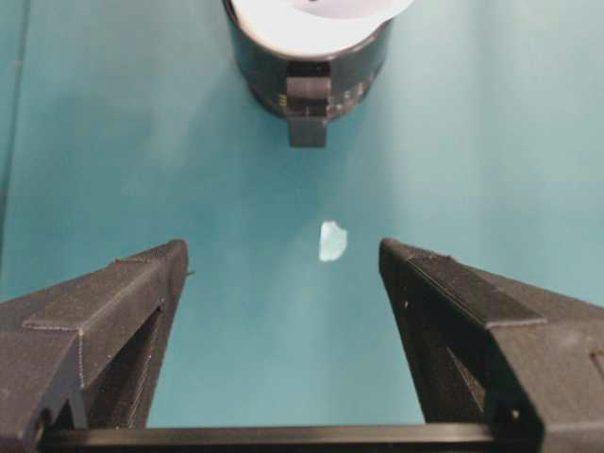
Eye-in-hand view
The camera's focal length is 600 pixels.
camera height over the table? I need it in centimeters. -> 26.7 centimeters
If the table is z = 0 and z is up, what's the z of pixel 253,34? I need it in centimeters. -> 7.1 centimeters
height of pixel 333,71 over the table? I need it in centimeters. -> 5.7 centimeters
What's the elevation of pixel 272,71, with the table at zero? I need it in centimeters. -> 5.1 centimeters
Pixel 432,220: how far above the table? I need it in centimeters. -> 0.0 centimeters
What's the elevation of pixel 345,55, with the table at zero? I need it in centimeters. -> 6.5 centimeters
